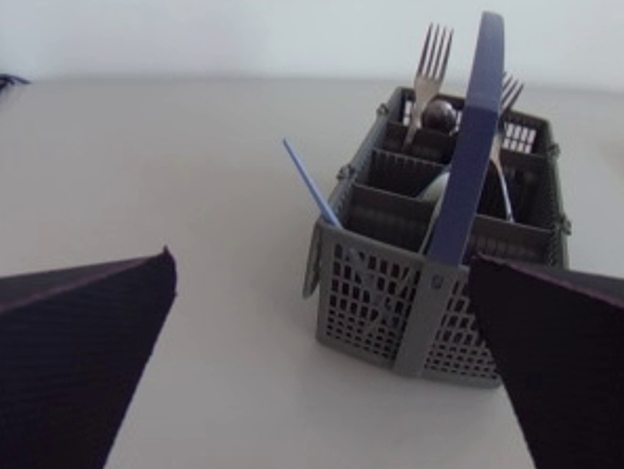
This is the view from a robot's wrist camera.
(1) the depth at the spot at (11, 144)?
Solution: 53.0cm
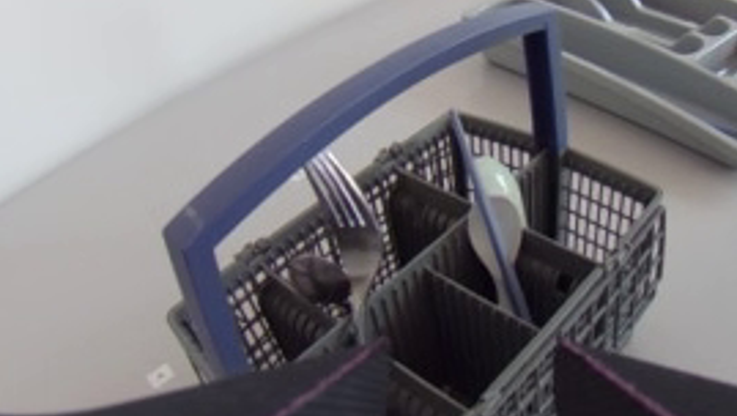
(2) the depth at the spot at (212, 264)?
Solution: 19.5cm
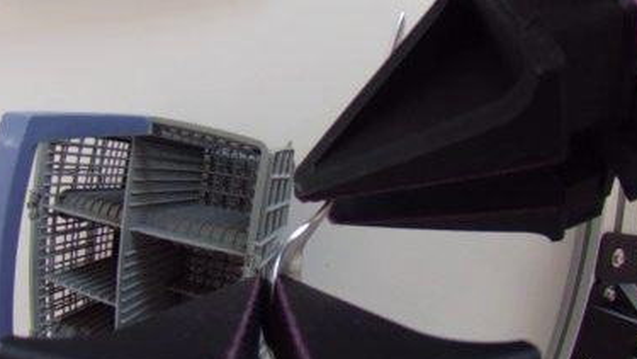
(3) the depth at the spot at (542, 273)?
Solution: 28.9cm
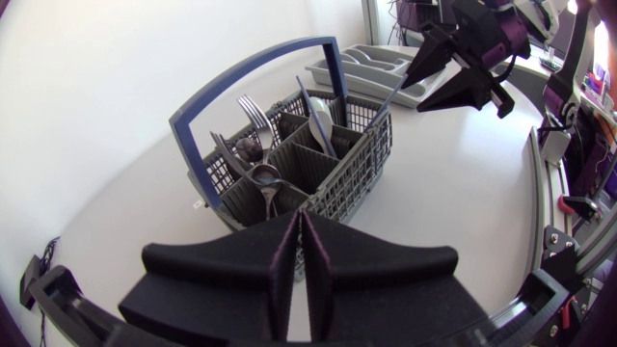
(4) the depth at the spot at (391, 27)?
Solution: 128.0cm
